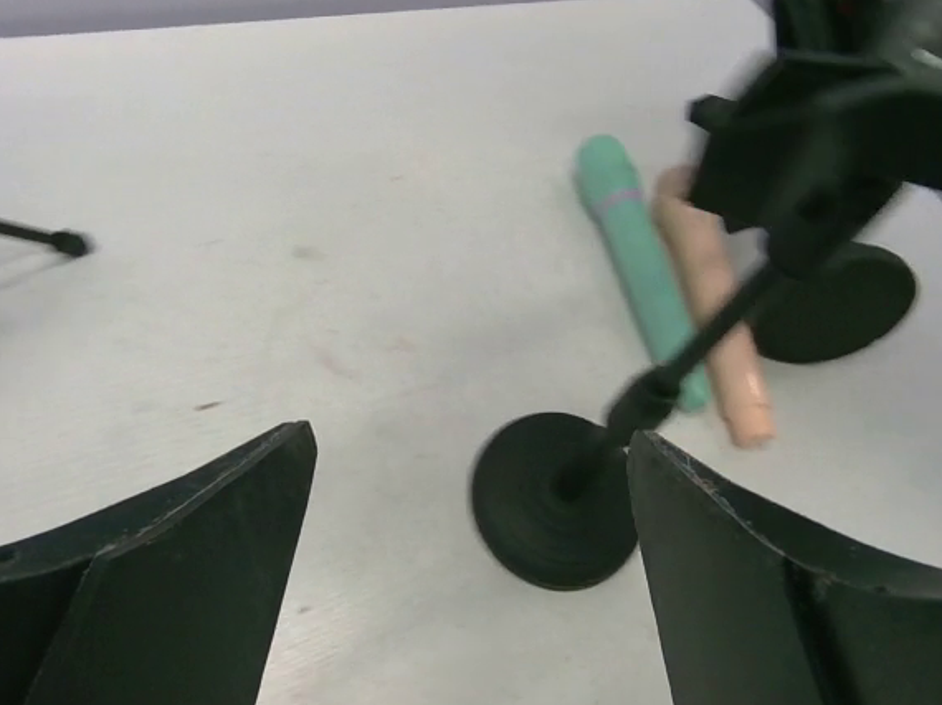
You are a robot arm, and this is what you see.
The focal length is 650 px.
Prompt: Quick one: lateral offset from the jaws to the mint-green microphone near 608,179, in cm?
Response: Right by 9.3 cm

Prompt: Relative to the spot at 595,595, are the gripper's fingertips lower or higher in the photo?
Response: Higher

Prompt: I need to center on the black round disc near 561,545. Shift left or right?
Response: Right

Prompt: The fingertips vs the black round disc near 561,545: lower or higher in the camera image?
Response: Higher

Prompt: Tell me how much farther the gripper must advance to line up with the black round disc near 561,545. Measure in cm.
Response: ~7.6 cm

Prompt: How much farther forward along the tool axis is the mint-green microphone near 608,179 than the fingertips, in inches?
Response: ~13.9 in

